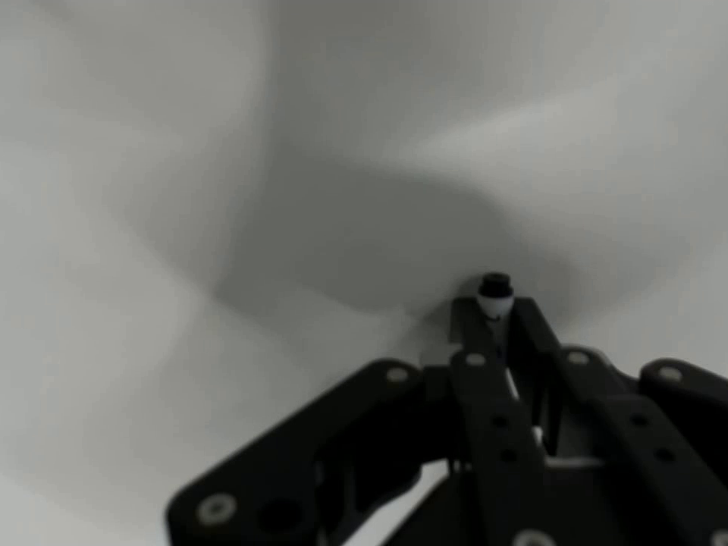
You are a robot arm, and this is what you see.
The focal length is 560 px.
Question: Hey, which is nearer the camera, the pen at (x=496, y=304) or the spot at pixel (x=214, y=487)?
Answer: the spot at pixel (x=214, y=487)

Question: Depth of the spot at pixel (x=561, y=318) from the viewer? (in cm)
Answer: 17.3 centimeters

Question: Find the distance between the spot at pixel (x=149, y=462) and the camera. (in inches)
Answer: 7.5 inches

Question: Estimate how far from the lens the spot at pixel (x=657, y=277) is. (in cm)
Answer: 16.9 centimeters

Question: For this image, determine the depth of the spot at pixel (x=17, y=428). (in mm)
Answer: 184 millimeters

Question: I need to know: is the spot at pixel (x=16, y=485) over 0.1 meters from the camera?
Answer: yes

